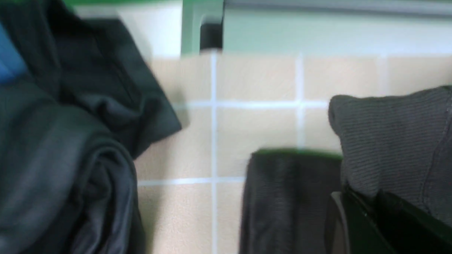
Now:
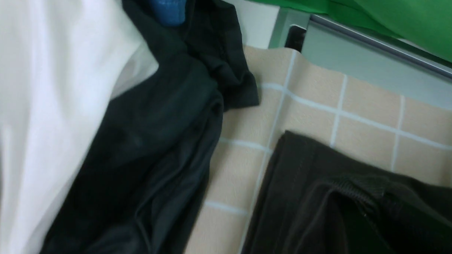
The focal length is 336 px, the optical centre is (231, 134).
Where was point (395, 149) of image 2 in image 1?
hidden
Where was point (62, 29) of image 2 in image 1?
out of view
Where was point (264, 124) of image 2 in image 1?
[198, 151]
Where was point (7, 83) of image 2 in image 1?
out of view
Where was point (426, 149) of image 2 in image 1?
hidden
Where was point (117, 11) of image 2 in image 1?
out of view
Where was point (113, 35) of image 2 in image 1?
out of view
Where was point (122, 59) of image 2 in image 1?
out of view
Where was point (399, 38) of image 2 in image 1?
out of view
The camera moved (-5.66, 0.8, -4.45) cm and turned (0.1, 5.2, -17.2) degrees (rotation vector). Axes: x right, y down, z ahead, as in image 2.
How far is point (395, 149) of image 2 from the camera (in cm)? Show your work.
Same point in image 1: hidden, so can't triangulate
Estimated depth: about 23.8 cm
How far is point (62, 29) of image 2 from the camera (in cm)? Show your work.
Same point in image 1: out of view, so can't triangulate
Estimated depth: about 13.2 cm
